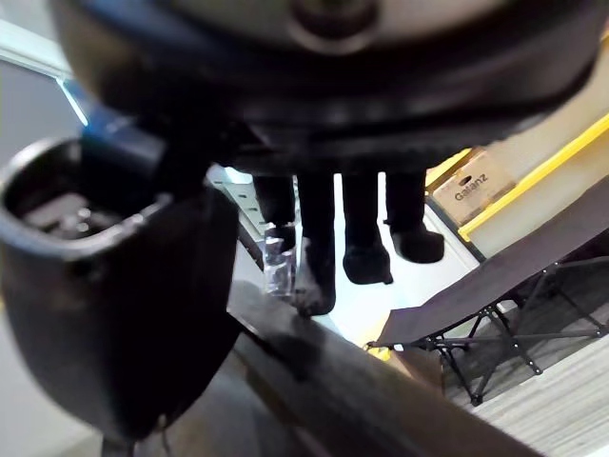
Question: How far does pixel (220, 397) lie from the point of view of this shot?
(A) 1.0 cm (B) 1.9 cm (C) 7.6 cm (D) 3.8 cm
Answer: (C)

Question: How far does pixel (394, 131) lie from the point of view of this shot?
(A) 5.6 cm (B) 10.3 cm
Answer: (A)

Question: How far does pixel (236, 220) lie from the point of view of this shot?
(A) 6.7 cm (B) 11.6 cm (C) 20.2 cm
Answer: (A)

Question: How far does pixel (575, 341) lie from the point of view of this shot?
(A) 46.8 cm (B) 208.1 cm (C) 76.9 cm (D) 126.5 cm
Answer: (D)

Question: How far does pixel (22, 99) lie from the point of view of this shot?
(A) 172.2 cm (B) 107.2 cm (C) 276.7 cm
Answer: (B)

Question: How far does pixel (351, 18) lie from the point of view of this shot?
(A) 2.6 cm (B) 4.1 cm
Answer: (B)

